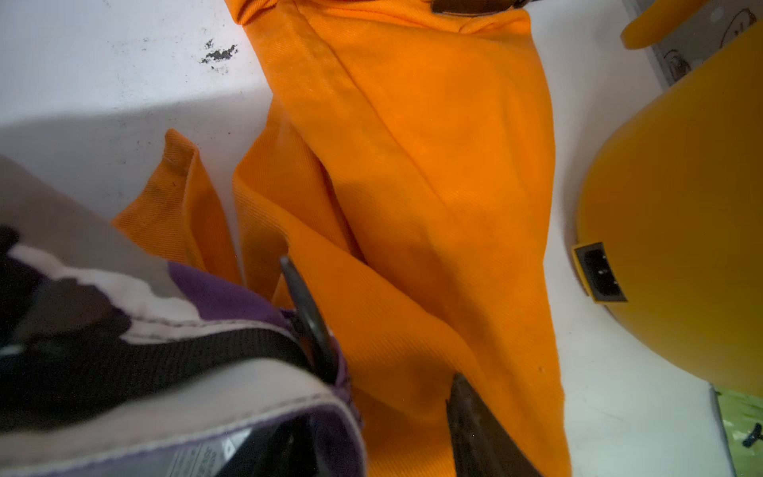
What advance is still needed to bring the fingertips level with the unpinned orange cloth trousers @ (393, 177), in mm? 67
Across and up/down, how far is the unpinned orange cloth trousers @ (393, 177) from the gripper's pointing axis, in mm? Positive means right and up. 6, 53
